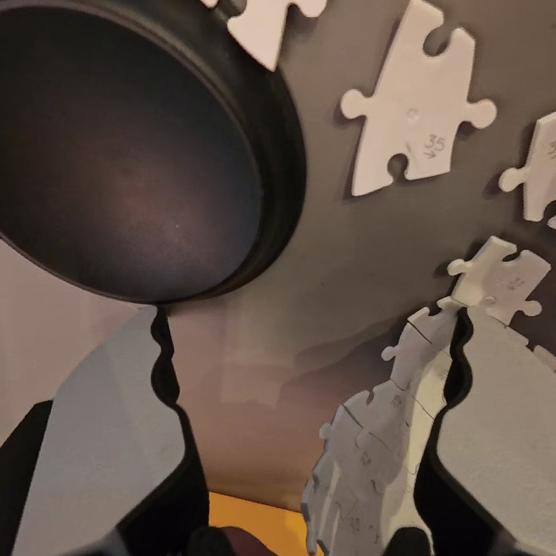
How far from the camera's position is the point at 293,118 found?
3.83 inches

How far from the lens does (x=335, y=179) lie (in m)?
0.107

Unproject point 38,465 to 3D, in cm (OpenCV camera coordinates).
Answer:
(-4.3, 3.5, 7.0)

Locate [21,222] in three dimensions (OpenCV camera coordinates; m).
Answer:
(-0.064, -0.013, 0.108)

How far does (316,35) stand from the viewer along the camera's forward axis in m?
0.088

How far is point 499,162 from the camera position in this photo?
0.330 feet

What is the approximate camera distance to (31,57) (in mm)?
84

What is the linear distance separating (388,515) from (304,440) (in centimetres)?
8.9

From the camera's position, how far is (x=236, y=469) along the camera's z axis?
8.93 inches

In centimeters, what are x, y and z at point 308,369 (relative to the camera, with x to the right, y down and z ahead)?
(1.4, 4.0, 16.0)

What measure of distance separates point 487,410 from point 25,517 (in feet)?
0.285

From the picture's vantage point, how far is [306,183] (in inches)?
4.26

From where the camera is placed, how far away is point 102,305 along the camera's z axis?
0.467 ft

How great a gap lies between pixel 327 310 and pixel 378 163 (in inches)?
2.20

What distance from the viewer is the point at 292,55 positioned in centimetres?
9.1
